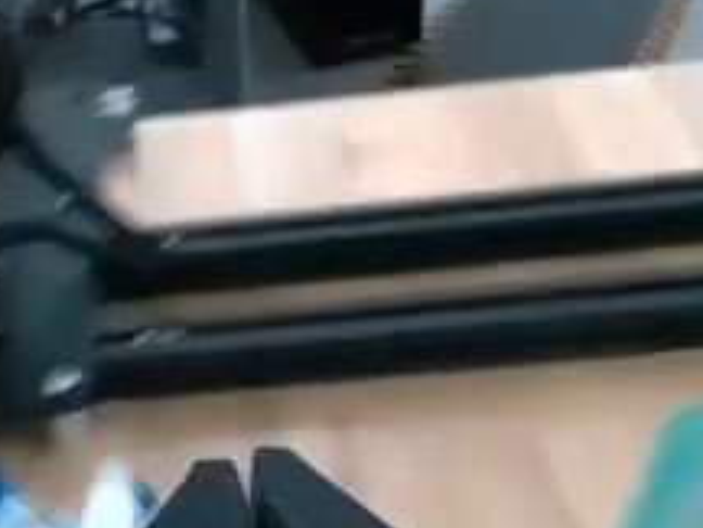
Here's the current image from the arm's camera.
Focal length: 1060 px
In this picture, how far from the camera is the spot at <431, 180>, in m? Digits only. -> 0.466
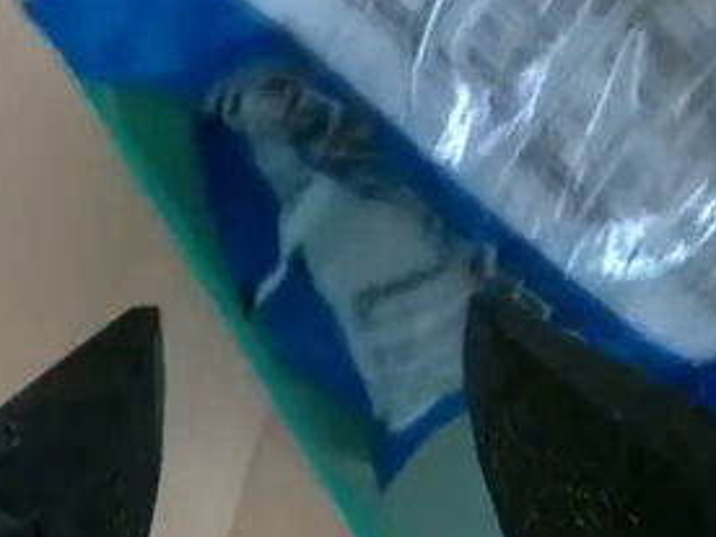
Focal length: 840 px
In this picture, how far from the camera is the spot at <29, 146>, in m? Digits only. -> 0.162
